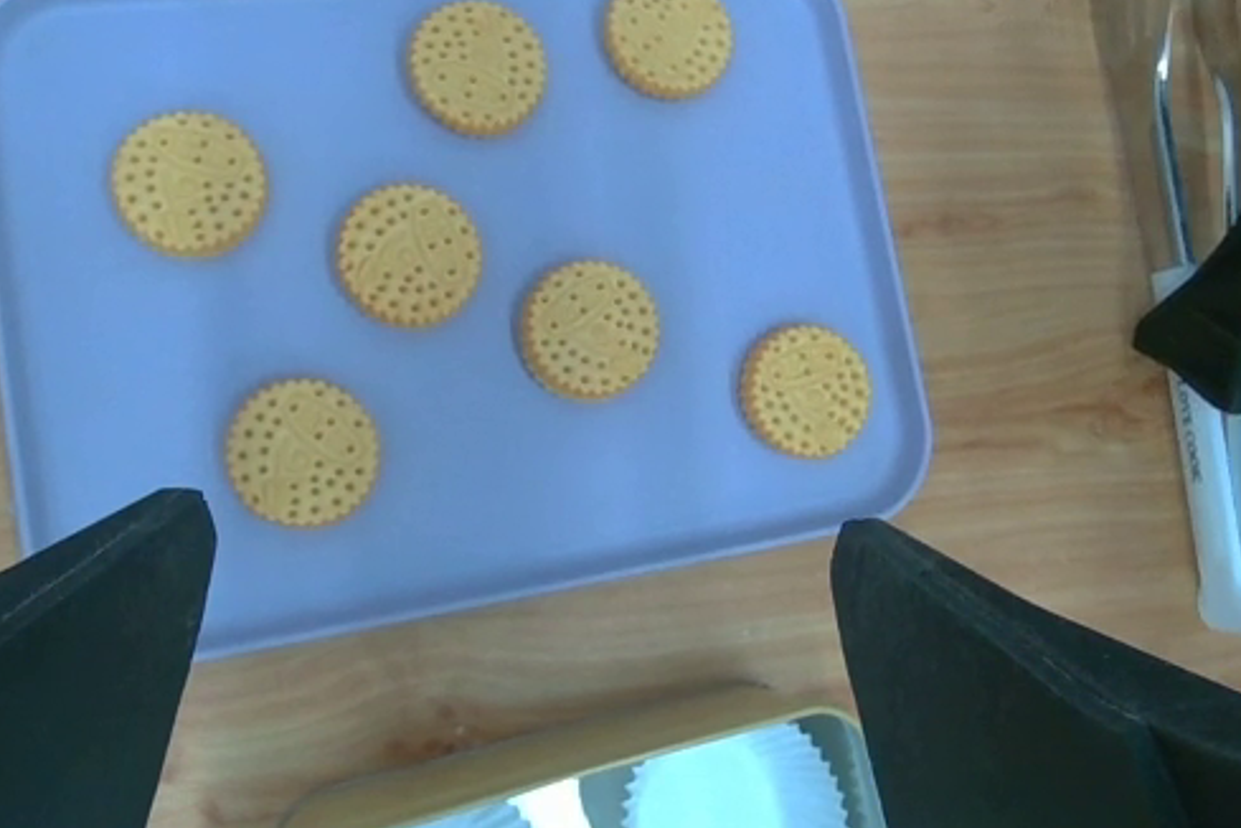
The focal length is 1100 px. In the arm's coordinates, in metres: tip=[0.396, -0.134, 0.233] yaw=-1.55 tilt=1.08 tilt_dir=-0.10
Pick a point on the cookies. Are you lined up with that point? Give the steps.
Cookies: at (407, 255)
Spot straight below the gripper: (374, 568)
Offset right in the picture ≈ 0.005 m
Offset up in the picture ≈ 0.102 m
Picture right, in the arm's axes = (cos(yaw), sin(yaw)) = (cos(-1.55), sin(-1.55)) = (0.021, -1.000)
Picture up, in the arm's axes = (-sin(yaw), cos(yaw)) = (1.000, 0.021)
Move = offset right × picture right + offset up × picture up = 0.005 × (0.021, -1.000) + 0.102 × (1.000, 0.021) = (0.102, -0.003) m
New position = tip + move = (0.396, -0.134) + (0.102, -0.003) = (0.498, -0.137) m
Distance to move = √(0.102² + (-0.003)²) = 0.102 m
Lined up (within 0.02 m)? 0.102 ≥ 0.02, so no
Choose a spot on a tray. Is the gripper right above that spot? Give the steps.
Tray: at (87, 382)
Spot straight below the gripper: (374, 568)
Offset right in the picture ≈ -0.093 m
Offset up in the picture ≈ 0.055 m
Picture right, in the arm's axes = (cos(yaw), sin(yaw)) = (cos(-1.55), sin(-1.55)) = (0.021, -1.000)
Picture up, in the arm's axes = (-sin(yaw), cos(yaw)) = (1.000, 0.021)
Move = offset right × picture right + offset up × picture up = -0.093 × (0.021, -1.000) + 0.055 × (1.000, 0.021) = (0.053, 0.094) m
New position = tip + move = (0.396, -0.134) + (0.053, 0.094) = (0.449, -0.040) m
Distance to move = √(0.053² + 0.094²) = 0.108 m
Lined up (within 0.02 m)? 0.108 ≥ 0.02, so no
